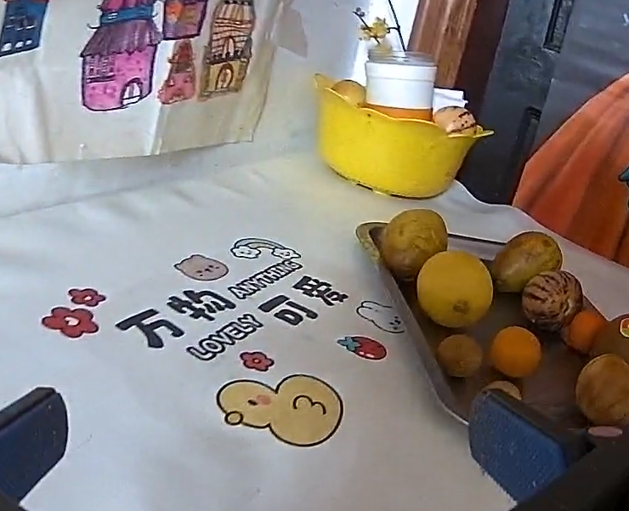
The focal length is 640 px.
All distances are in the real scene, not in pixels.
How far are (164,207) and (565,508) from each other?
0.480 metres

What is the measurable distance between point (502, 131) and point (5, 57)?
2.743 ft

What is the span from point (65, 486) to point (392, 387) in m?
0.202

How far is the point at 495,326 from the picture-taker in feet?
1.568

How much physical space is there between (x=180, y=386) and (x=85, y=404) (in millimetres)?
52

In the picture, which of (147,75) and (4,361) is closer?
(4,361)

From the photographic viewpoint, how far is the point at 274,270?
47.2 cm

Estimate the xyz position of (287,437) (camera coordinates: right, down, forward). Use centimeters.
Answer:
(-1.2, 8.9, 29.8)

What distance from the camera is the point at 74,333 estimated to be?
1.063 ft

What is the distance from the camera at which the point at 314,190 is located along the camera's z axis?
2.221 feet

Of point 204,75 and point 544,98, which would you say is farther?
point 544,98

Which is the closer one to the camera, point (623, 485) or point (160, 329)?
point (623, 485)

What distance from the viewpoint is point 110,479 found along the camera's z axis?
238 millimetres

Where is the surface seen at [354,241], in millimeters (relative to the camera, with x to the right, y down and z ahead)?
(37, -13, 573)

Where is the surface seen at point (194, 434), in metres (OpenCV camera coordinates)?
(-0.055, 0.084, 0.281)

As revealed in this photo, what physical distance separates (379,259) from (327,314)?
0.098m

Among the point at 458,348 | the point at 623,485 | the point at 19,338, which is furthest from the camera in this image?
the point at 458,348

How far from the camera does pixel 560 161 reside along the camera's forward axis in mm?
992

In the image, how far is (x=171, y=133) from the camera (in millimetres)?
548

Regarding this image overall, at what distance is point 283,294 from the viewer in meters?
0.440

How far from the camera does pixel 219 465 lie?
0.266 metres

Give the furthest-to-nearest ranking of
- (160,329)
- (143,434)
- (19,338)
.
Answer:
(160,329) > (19,338) > (143,434)

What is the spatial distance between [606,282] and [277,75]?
0.443m
